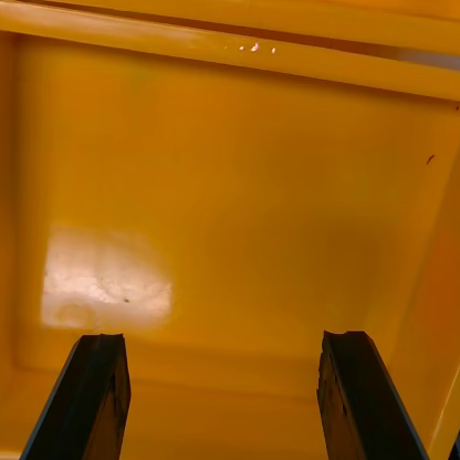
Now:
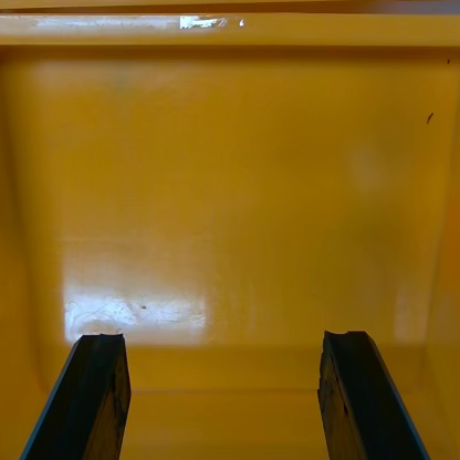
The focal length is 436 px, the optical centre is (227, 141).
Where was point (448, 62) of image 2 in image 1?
[457, 109]
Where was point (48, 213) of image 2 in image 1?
[44, 198]
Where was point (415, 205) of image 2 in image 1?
[401, 238]
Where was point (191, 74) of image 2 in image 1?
[209, 84]
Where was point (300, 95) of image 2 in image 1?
[310, 120]
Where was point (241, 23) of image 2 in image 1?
[273, 52]
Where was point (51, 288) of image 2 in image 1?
[37, 270]
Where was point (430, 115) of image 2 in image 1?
[431, 156]
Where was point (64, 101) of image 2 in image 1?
[78, 91]
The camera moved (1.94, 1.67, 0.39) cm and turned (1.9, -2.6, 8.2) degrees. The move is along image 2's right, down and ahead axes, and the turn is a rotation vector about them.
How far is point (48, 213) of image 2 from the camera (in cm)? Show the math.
Match in image 1: (44, 198)
Lens distortion: small
Without the rotation = (44, 198) rotated by (-1.9, 2.6, -8.2) degrees = (77, 235)
Parallax in x = 77 - 48 = 29 px
Pixels from centre = 77 - 227 = -150 px
Depth = (focal length · move right - pixels from centre · move ahead) / parallax = (436 · 1.94 - (-150) · 0.39) / 29 = (845.84 - (-58.5)) / 29 = 904.34 / 29 = 31.2 cm
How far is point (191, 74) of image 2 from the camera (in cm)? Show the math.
Match in image 1: (209, 84)
Lens distortion: small
Without the rotation = (209, 84) rotated by (-1.9, 2.6, -8.2) degrees = (222, 100)
Parallax in x = 222 - 191 = 31 px
Pixels from centre = 222 - 227 = -5 px
Depth = (focal length · move right - pixels from centre · move ahead) / parallax = (436 · 1.94 - (-5) · 0.39) / 31 = (845.84 - (-1.95)) / 31 = 847.79 / 31 = 27.3 cm
